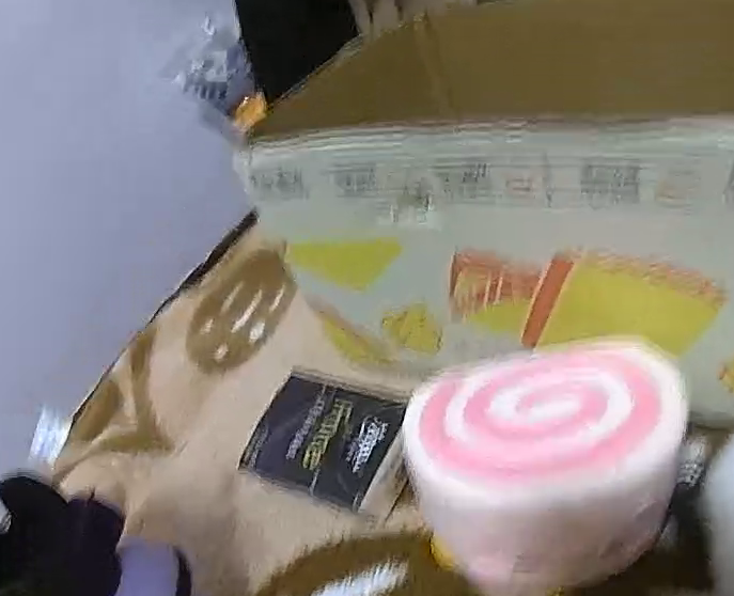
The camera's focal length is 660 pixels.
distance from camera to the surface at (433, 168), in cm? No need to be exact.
Approximately 19 centimeters
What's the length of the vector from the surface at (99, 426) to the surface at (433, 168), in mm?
Approximately 307 millimeters
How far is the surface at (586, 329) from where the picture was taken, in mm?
Approximately 202 millimeters
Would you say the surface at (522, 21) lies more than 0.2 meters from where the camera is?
Yes
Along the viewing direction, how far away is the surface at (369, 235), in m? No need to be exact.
Approximately 0.23 meters
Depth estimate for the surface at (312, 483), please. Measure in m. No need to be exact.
Approximately 0.24 meters
